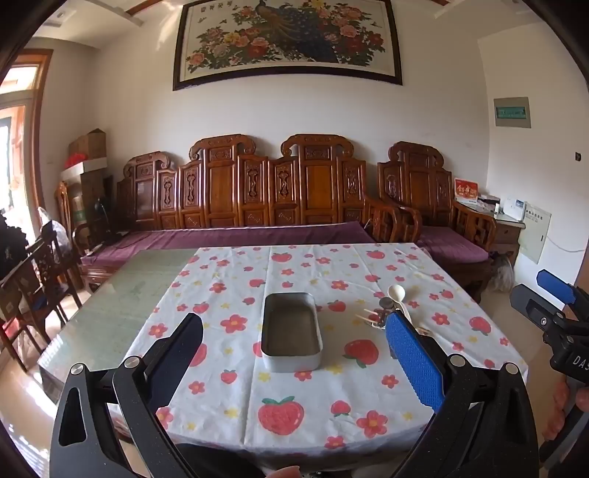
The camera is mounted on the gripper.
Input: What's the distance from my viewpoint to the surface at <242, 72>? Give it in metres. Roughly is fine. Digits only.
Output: 1.3
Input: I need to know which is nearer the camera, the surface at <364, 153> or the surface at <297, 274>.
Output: surface at <297, 274>
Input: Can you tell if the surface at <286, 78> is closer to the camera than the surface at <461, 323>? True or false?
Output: False
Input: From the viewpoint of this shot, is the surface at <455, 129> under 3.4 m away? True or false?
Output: True
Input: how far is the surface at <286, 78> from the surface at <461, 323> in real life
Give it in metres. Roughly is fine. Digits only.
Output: 1.8
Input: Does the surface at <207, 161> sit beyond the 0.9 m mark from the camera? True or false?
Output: True
